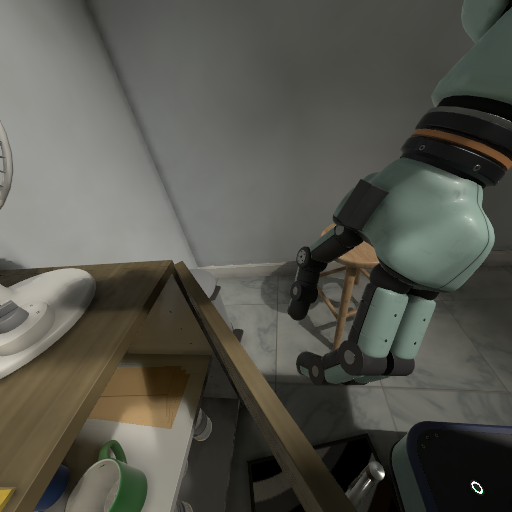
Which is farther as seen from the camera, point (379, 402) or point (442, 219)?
point (379, 402)

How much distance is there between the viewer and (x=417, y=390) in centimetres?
77.6

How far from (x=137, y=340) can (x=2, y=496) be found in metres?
0.413

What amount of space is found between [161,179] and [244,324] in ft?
2.737

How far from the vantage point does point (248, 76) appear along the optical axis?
0.772 meters

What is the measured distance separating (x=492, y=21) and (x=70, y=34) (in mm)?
1009

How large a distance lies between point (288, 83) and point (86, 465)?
1186 millimetres

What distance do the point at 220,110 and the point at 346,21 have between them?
1.587 ft

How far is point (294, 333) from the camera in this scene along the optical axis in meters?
1.026

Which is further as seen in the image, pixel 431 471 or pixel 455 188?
pixel 431 471

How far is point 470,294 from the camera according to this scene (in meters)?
1.045

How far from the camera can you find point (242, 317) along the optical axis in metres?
1.144

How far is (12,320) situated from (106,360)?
12.6cm

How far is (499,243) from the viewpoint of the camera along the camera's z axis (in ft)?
3.560

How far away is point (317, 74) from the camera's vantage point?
750mm

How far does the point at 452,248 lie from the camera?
120 mm

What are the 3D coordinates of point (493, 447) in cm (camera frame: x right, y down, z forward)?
(51.3, 41.4, 46.2)

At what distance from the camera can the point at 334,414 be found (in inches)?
29.86

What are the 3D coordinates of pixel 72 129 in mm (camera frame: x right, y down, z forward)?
(-537, -370, 626)

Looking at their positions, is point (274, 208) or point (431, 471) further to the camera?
point (274, 208)

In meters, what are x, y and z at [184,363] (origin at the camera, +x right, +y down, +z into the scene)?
(-0.187, 0.281, 0.560)

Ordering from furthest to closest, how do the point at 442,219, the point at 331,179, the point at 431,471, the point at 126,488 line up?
the point at 331,179, the point at 431,471, the point at 126,488, the point at 442,219

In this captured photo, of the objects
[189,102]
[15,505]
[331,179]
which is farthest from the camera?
[331,179]
